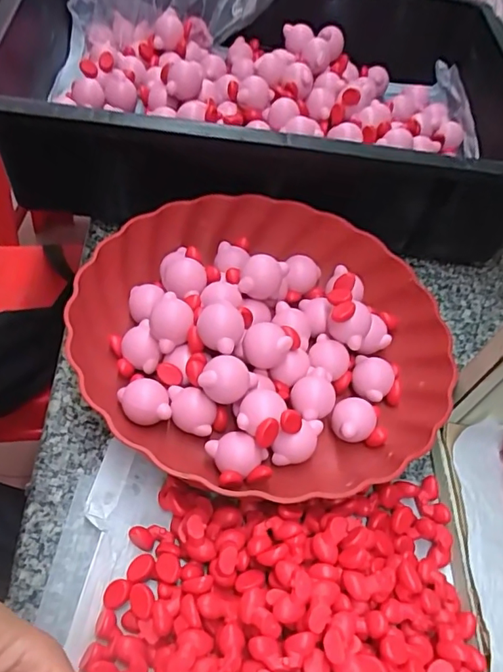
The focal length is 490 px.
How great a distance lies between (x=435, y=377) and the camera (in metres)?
0.339

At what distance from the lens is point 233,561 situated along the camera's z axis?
0.238 meters

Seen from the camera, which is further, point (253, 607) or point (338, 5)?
point (338, 5)

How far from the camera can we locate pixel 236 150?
1.250ft

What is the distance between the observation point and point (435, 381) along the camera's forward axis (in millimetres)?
336

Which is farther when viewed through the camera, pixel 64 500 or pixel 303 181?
pixel 303 181

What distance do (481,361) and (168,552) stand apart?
21.4 cm

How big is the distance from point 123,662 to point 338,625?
0.106 metres

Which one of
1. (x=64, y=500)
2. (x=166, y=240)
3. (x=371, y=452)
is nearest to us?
(x=64, y=500)

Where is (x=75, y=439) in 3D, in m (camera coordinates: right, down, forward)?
(-0.113, 0.068, 0.303)

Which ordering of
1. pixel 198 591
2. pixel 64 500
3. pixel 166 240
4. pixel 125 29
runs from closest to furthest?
pixel 198 591, pixel 64 500, pixel 166 240, pixel 125 29

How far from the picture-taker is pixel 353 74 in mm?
622

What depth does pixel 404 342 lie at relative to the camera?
0.380 meters

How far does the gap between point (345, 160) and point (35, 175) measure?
23.0 centimetres

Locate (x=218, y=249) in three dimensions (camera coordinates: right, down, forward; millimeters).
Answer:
(-26, -59, 401)

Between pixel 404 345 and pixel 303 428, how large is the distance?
0.397ft

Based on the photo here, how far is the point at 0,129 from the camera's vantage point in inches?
14.81

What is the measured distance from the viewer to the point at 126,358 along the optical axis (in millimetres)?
331

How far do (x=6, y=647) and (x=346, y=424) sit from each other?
22.4cm

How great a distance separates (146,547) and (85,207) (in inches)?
11.44

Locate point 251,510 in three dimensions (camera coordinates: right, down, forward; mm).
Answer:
(-1, 105, 277)

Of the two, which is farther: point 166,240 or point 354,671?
point 166,240

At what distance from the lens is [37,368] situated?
60.1 cm
